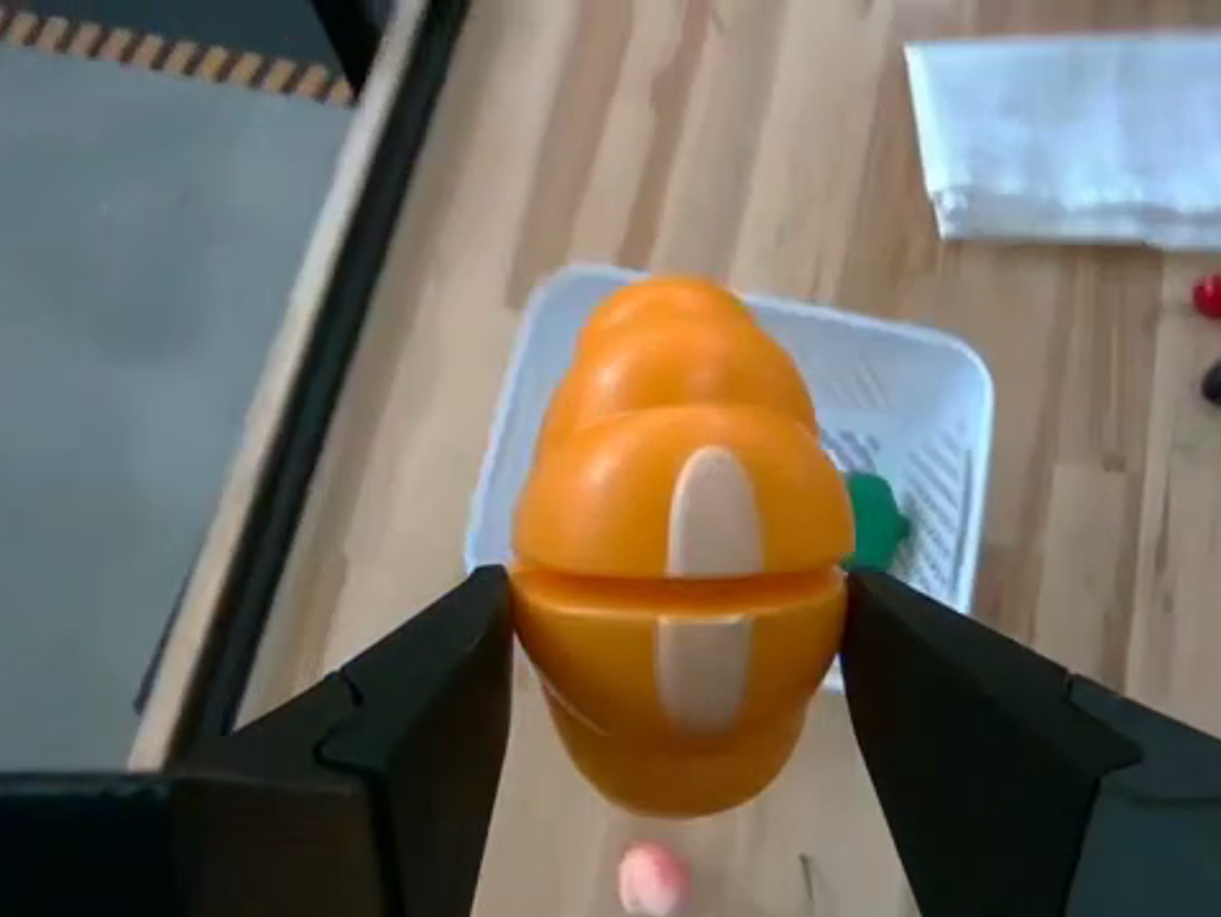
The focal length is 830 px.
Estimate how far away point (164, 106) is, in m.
1.517
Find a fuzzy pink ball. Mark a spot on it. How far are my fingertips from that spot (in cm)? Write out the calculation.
Where the fingertips would meet: pixel (692, 612), depth ~ 11.0 cm
Fuzzy pink ball: pixel (652, 877), depth ~ 34.9 cm
Ahead = object depth - fingertip depth = 34.9 - 11.0 = 23.9 cm
Right of the fingertips ~ 0.5 cm
Down from the fingertips ~ 15.5 cm
Total distance = sqrt(ahead**2 + right**2 + down**2) = sqrt(23.9**2 + 0.5**2 + 15.5**2) = 28.5 cm
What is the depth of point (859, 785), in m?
0.377
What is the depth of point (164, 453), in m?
1.353
